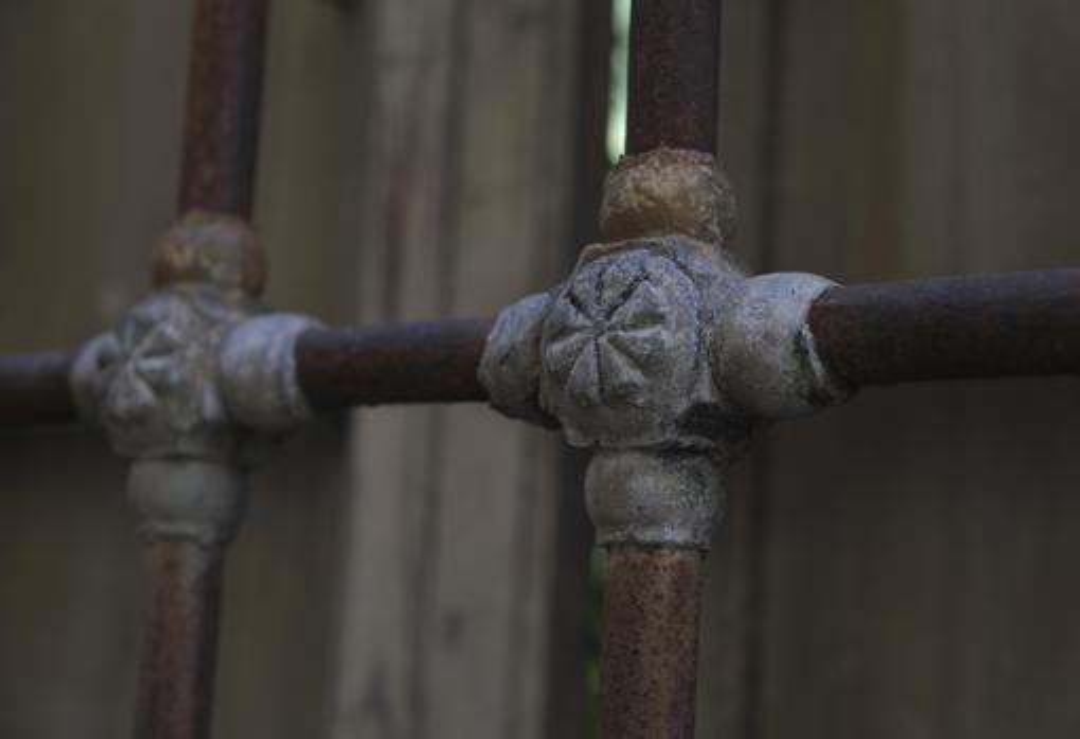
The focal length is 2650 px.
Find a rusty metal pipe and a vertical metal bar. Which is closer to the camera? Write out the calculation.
Rusty metal pipe: at (392, 363), depth ≈ 65.2 cm
Vertical metal bar: at (651, 642), depth ≈ 58.0 cm
Depths: 58.0 < 65.2
Answer: vertical metal bar
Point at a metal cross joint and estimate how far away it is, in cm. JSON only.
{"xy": [659, 354], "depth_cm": 58.0}
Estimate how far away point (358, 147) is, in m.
0.84
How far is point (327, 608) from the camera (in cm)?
81.4
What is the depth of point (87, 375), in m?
0.73
